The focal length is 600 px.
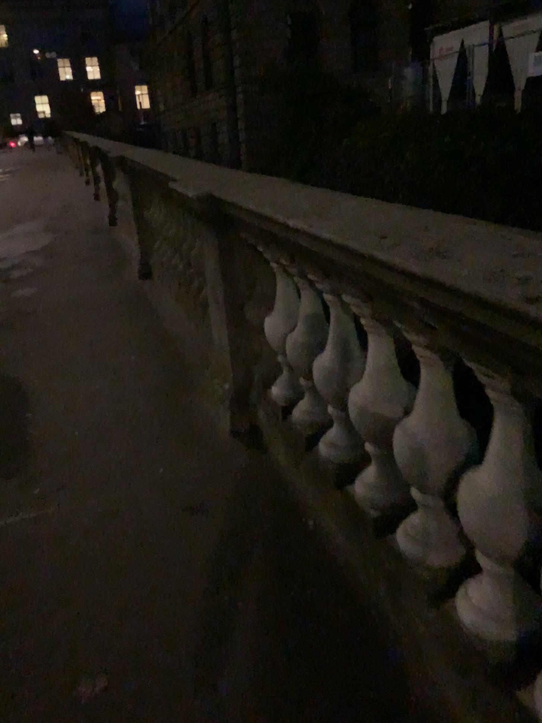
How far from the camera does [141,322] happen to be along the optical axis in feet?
14.2

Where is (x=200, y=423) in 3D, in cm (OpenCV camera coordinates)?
(-33, 33, 286)

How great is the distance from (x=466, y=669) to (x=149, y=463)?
1596mm

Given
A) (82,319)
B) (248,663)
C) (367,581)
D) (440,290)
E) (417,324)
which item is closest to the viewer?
(440,290)

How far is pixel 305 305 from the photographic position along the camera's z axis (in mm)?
2092

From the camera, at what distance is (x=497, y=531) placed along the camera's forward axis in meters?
1.15

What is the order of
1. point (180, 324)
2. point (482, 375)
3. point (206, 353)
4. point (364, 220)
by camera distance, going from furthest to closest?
point (180, 324), point (206, 353), point (364, 220), point (482, 375)

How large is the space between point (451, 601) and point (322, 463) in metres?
0.76

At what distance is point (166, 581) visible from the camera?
1.88m

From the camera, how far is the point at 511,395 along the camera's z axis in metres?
1.04

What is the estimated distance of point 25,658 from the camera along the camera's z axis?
166 centimetres

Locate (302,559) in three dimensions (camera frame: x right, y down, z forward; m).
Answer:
(0.10, 0.65, 1.91)

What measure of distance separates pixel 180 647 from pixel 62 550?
2.12 feet

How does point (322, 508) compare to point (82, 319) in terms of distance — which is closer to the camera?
point (322, 508)

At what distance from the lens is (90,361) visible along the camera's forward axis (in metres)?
3.69

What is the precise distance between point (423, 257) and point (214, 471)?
63.3 inches

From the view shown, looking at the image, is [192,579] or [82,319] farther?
[82,319]

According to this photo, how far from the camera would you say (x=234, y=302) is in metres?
2.56

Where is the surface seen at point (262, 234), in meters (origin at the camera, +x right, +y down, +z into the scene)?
(-0.02, -0.40, 2.05)

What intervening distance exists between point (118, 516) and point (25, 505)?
16.4 inches

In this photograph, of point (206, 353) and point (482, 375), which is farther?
point (206, 353)

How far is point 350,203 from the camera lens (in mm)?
1609

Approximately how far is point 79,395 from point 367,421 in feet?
6.82
